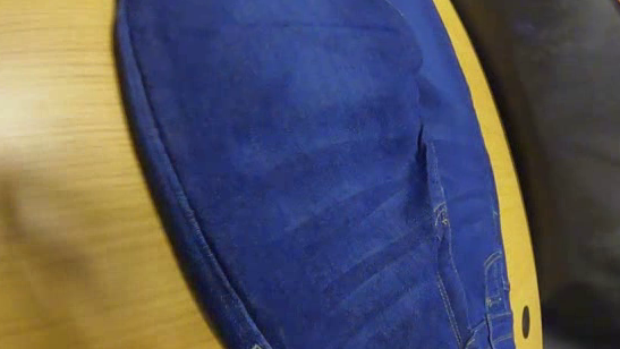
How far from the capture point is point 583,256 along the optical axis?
0.491 metres

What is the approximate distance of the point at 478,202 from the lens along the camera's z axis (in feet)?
1.089

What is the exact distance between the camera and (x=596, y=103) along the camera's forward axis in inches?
18.42

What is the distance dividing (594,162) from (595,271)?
223mm

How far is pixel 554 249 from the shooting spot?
531mm

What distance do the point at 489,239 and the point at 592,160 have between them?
1.151 feet

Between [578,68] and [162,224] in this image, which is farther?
[578,68]

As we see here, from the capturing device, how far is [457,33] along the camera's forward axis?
1.893ft

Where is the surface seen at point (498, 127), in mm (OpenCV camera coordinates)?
(319, -106, 560)

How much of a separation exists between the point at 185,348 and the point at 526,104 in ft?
2.212

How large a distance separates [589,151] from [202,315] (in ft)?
2.119

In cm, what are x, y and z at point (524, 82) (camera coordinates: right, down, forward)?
(38.5, -21.7, 56.6)

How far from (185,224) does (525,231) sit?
0.573m

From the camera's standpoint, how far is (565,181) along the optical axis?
519 millimetres

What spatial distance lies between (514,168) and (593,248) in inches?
8.78

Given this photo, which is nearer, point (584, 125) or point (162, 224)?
point (162, 224)

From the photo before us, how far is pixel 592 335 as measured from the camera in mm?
465

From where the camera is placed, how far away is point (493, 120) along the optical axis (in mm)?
549

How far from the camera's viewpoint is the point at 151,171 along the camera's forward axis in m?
0.116

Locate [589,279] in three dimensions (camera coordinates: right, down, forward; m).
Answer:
(0.507, 0.187, 0.479)
